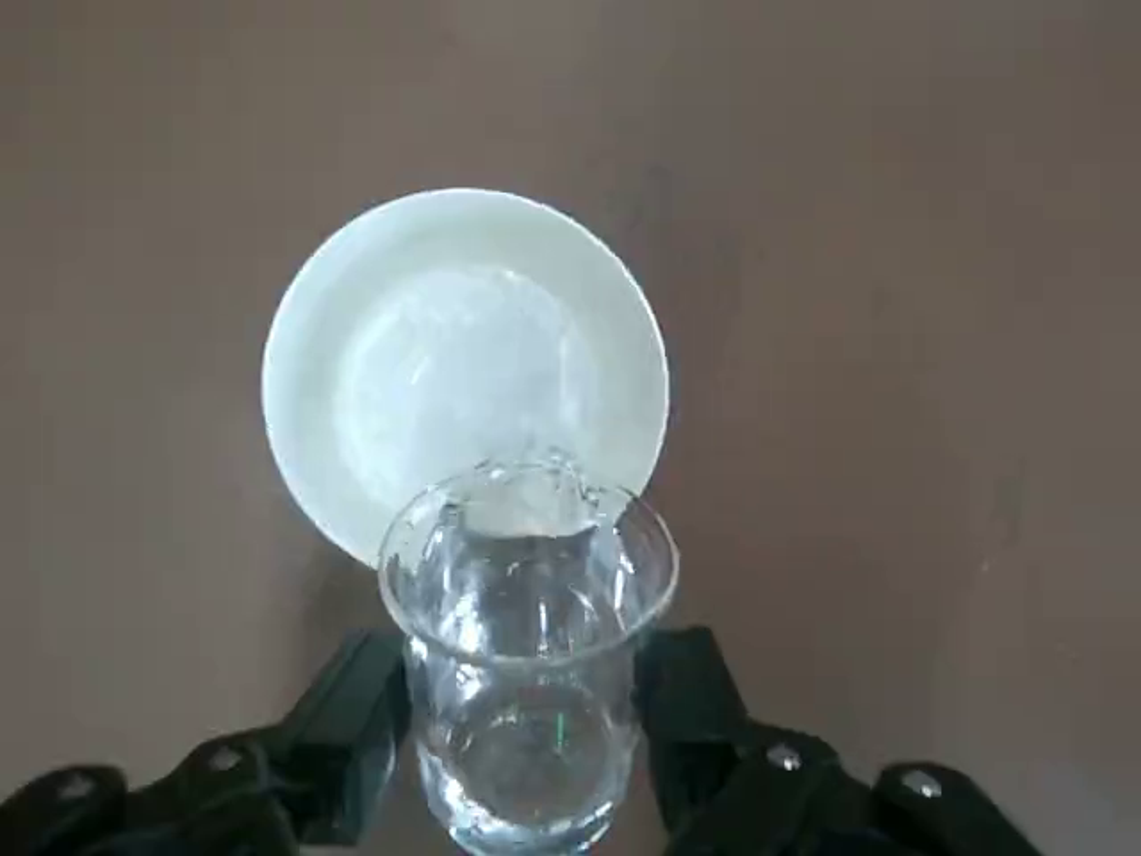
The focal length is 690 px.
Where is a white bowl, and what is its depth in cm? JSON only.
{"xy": [460, 329], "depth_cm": 24.4}
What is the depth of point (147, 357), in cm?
23.0
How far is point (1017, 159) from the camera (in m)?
0.296
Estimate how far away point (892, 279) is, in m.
0.282
